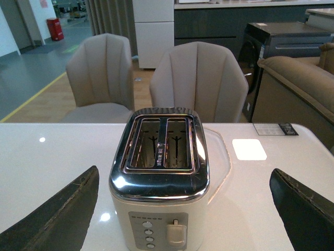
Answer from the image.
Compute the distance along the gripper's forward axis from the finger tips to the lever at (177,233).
10.7cm
